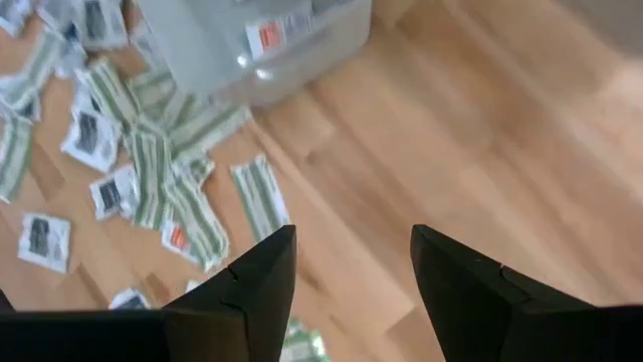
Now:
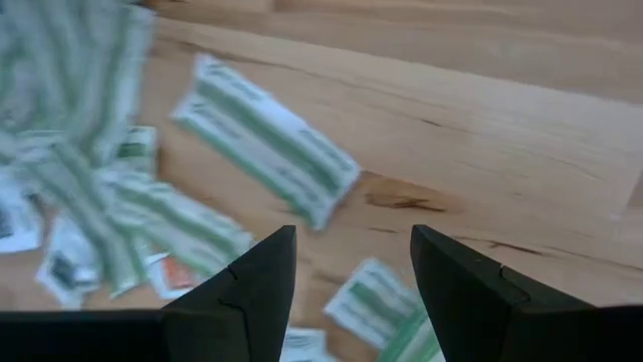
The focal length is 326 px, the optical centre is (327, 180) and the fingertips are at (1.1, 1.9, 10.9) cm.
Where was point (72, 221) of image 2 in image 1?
[136, 173]
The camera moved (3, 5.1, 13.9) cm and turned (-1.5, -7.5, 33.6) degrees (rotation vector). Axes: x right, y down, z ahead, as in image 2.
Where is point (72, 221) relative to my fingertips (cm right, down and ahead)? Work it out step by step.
In image 1: (136, 173)
Lens distortion: small
Corrected for the turn = (136, 173) rotated by (1.5, 7.5, -33.6) degrees = (211, 254)
Disparity in x = 211 − 72 = 139 px
Pixels from centre = 211 − 327 = -116 px
Depth = (focal length × move right − pixels from centre × move ahead) / disparity = (326 × 3 − (-116) × 13.9) / 139 = (978 − (-1612.4)) / 139 = 2590.4 / 139 = 18.6 cm
Right of the camera ≈ -14.7 cm
Down from the camera ≈ 2.4 cm
From the fingertips = (right, down, depth) − fingertips = (-14.7, 2.4, 18.6) − (1.1, 1.9, 10.9) = (-15.8, 0.5, 7.7) cm
If I closed now, would that point be between the fingertips? no
